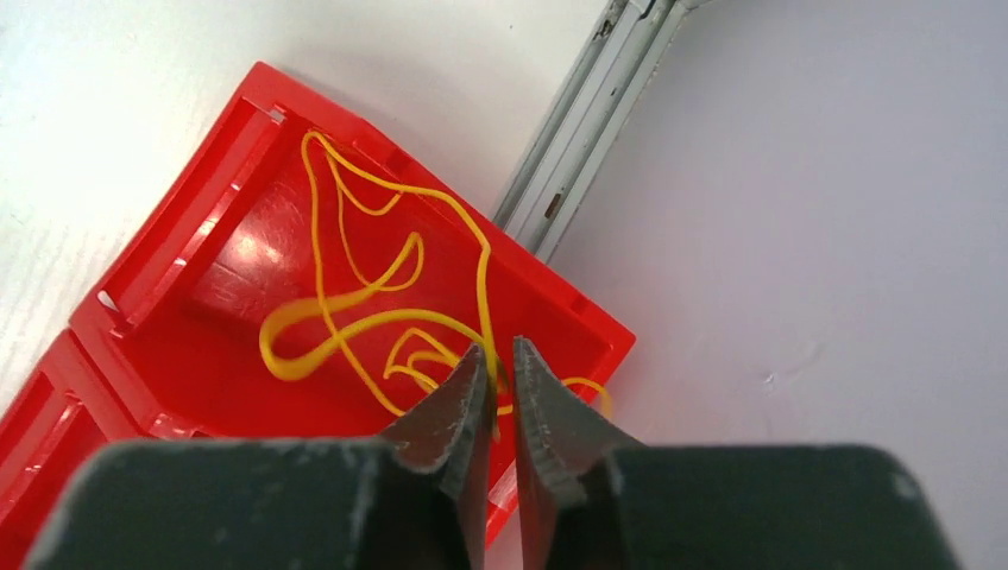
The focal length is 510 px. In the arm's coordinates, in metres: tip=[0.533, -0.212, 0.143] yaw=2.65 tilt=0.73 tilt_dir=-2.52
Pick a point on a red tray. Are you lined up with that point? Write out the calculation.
Red tray: at (169, 309)
Where the gripper would land if lowered straight down: (416, 273)
Error right in the picture ≈ -0.101 m
Error up in the picture ≈ 0.000 m
Picture right, in the arm's axes = (cos(yaw), sin(yaw)) = (cos(2.65), sin(2.65)) = (-0.882, 0.472)
Picture up, in the arm's axes = (-sin(yaw), cos(yaw)) = (-0.472, -0.882)
Move = error right × picture right + error up × picture up = -0.101 × (-0.882, 0.472) + 0.000 × (-0.472, -0.882) = (0.089, -0.048) m
Goal = tip + move = (0.533, -0.212) + (0.089, -0.048) = (0.622, -0.260) m
Length of the move = √(0.089² + (-0.048)²) = 0.101 m
Lined up (within 0.02 m)? 0.101 ≥ 0.02, so no
